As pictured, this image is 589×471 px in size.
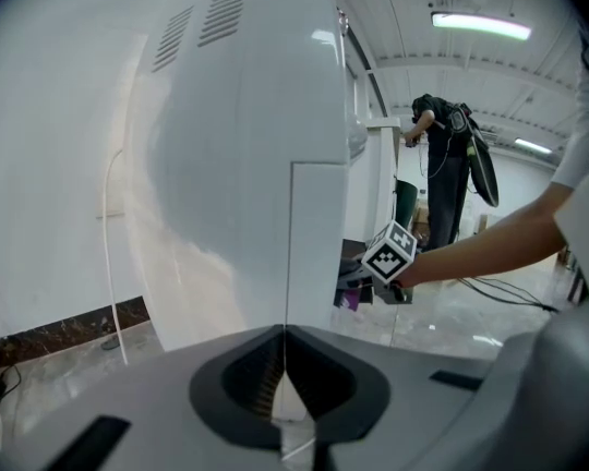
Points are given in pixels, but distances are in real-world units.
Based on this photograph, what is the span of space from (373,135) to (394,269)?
2.314ft

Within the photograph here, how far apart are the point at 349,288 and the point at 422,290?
1.953 feet

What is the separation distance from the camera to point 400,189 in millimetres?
1503

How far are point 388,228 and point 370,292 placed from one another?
159 mm

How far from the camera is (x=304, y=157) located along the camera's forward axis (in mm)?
111

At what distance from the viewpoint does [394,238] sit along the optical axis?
0.826 feet

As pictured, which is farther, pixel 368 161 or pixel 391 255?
pixel 368 161

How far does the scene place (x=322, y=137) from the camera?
10.5cm

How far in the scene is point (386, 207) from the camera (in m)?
0.714

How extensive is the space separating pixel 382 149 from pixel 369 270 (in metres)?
0.644

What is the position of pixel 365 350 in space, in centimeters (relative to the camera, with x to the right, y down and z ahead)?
(3.5, 5.5, 6.6)

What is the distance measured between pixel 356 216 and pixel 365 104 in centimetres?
254.1

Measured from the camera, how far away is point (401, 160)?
418.7 cm

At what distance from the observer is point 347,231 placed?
833mm

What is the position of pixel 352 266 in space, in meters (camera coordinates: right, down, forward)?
(0.130, 0.068, 0.352)

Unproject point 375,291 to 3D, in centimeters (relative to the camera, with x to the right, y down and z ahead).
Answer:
(15.6, 10.6, 28.7)

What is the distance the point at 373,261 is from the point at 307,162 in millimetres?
221

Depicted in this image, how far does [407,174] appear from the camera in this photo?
13.695 feet

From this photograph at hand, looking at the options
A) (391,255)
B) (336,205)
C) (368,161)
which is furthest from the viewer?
(368,161)

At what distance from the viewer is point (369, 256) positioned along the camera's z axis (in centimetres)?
26.7

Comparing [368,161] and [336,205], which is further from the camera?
[368,161]

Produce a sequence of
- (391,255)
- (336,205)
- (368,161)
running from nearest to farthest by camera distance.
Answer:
(336,205), (391,255), (368,161)
